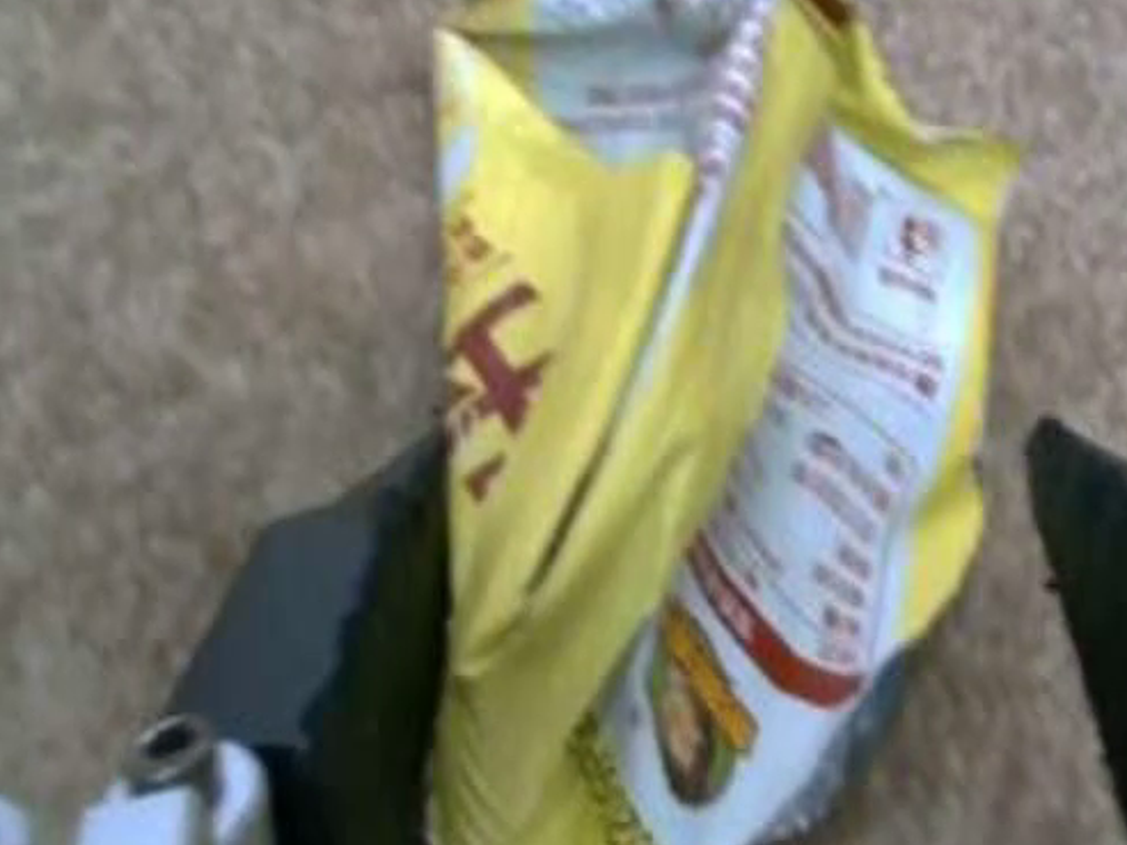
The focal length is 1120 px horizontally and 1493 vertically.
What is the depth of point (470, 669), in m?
0.105
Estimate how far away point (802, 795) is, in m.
0.117
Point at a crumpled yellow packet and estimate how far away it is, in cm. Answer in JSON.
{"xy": [713, 443], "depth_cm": 11.5}
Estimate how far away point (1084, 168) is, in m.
0.186
